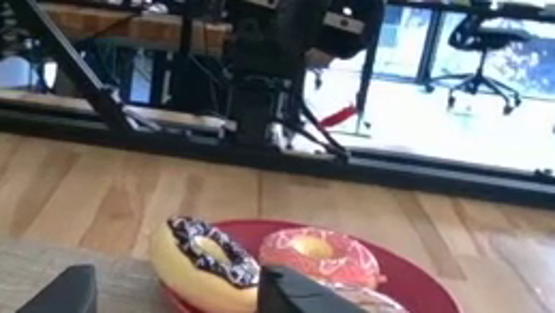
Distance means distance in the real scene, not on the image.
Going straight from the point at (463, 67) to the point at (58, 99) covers 136.0 in.
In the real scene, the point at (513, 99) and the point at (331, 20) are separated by 144.1 in, point to point.
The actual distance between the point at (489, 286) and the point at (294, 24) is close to 10.1 in.
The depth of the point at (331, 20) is 23.2 in.
